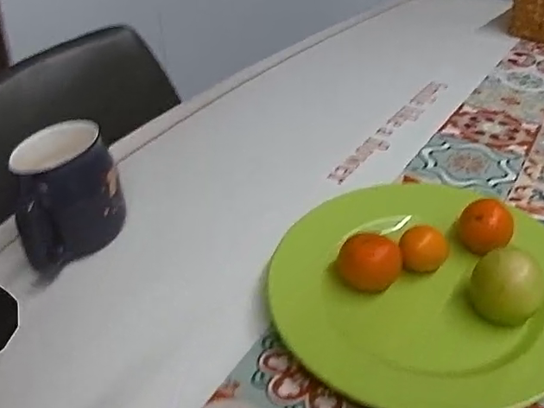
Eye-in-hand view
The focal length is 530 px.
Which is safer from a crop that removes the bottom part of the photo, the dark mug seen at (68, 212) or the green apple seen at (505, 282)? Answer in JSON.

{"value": "the dark mug"}

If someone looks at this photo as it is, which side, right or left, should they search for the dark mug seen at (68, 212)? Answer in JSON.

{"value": "left"}

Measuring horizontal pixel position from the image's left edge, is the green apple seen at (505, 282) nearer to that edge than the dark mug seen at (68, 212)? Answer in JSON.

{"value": "no"}

